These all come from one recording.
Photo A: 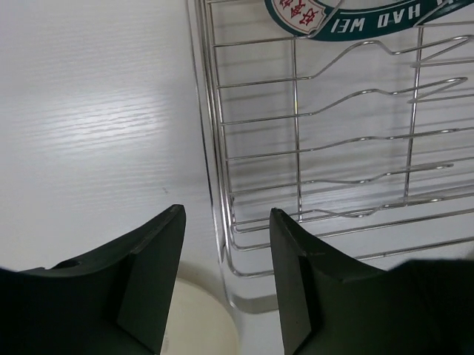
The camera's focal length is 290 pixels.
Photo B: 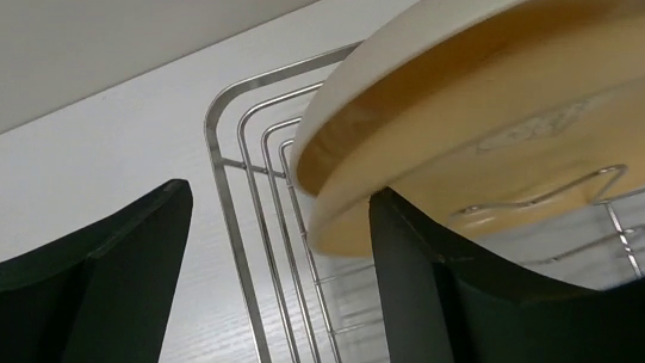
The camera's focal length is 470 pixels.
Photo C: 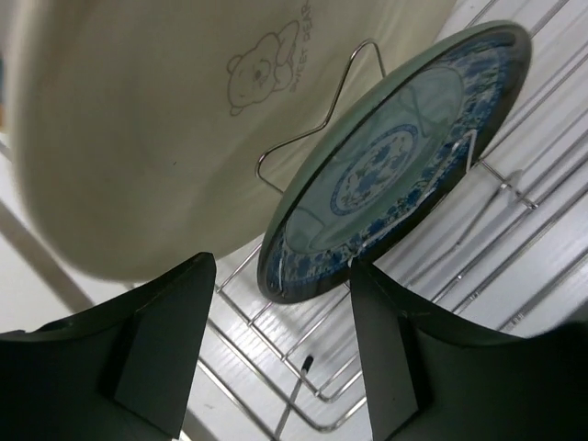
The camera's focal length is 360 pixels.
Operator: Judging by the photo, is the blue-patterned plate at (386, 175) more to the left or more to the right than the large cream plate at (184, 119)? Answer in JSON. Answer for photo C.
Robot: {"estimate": "right"}
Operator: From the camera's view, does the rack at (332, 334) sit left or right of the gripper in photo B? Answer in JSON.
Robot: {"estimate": "right"}
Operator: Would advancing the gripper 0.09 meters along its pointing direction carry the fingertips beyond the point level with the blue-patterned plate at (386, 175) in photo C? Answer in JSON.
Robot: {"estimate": true}
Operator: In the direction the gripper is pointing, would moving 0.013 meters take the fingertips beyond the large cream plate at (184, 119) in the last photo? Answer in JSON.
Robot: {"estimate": false}
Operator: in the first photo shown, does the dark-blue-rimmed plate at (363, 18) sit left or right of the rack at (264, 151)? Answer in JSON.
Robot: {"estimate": "right"}
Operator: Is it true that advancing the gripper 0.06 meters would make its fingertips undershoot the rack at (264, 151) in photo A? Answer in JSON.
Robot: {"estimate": true}
